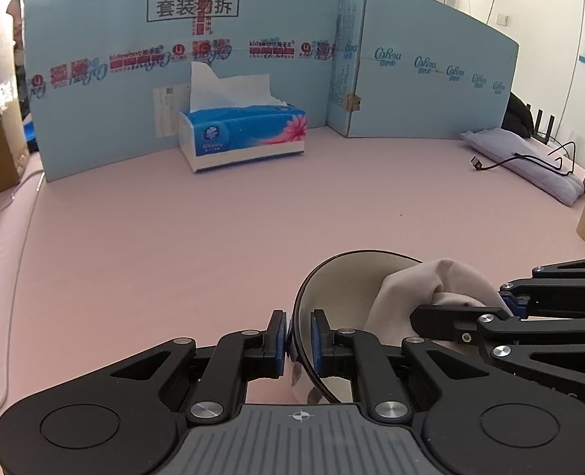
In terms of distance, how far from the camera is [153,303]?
7.93 inches

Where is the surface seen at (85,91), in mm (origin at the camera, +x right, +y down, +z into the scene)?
(-268, -190, 306)

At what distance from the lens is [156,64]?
0.341 m

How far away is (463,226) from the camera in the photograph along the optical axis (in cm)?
31.3

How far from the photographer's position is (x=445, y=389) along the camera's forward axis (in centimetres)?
6.0

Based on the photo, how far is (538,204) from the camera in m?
0.394

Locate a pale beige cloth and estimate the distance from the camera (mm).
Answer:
[436, 291], 153 mm

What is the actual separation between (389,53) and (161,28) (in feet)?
1.131

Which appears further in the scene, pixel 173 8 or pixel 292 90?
pixel 292 90

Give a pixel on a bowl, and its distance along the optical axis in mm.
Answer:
(339, 283), 167 mm

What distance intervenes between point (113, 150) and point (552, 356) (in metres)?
0.481

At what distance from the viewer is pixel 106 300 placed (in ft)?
0.650

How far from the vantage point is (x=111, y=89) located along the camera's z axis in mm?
326

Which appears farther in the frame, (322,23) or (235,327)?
(322,23)

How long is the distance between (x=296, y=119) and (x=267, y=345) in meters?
0.335

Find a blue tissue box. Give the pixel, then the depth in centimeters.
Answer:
(243, 136), 36.0 centimeters

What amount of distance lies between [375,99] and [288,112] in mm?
185

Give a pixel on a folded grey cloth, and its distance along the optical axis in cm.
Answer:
(524, 164), 46.7 cm

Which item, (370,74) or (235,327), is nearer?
(235,327)

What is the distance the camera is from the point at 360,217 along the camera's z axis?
0.307m

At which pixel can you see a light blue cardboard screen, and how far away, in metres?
(185, 70), 0.366 metres

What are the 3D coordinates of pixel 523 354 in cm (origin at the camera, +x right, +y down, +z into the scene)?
(8.0, 4.0, 8.1)
